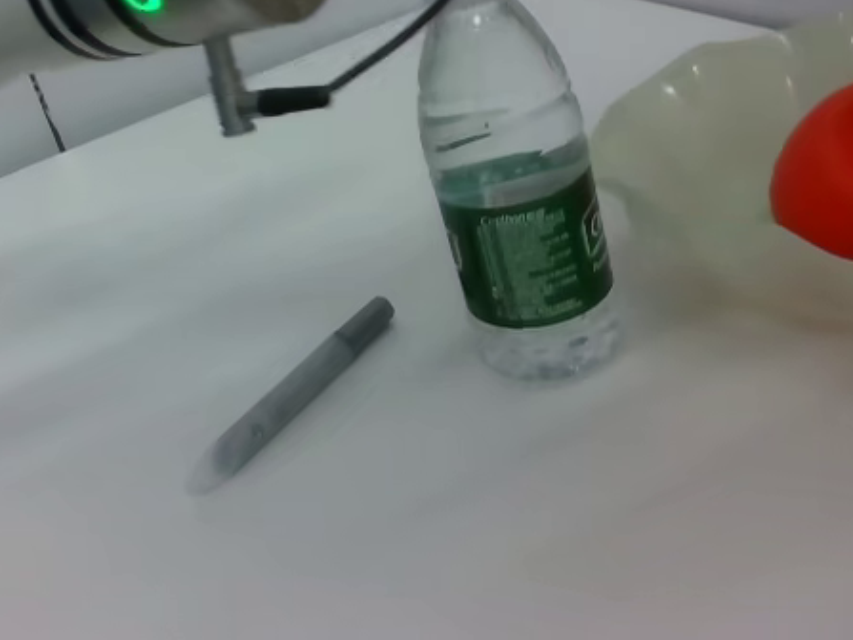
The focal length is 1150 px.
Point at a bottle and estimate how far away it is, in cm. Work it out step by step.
Location: (502, 128)
Edges: (432, 173), (584, 135)
Size in the image = sqrt((584 - 432)^2 + (173 - 135)^2) = 157 px
Actual size: about 5.7 cm
Depth = focal length * actual size / size in the image = 1150 * 5.7 / 157 = 41.8 cm
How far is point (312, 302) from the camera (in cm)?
57.0
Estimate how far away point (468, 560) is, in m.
0.39
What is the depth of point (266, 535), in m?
0.43
